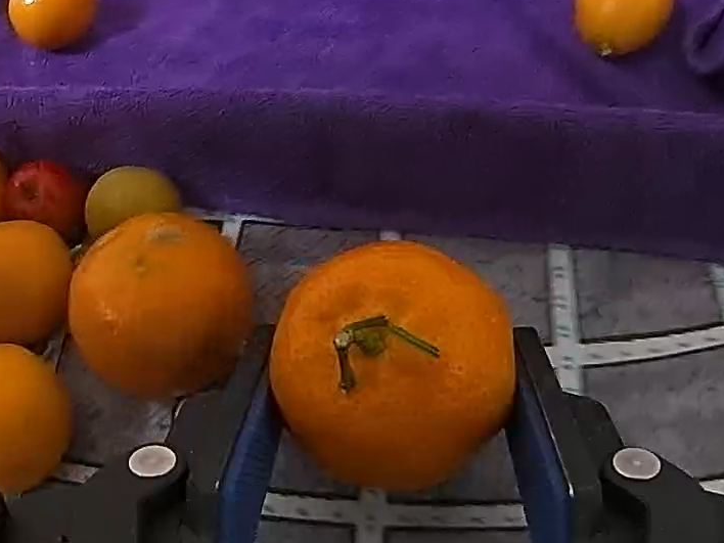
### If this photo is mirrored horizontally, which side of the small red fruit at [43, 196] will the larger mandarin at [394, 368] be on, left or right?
left

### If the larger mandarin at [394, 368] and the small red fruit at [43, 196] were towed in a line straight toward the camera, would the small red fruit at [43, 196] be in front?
no

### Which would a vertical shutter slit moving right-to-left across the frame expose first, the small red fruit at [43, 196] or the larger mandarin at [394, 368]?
the larger mandarin

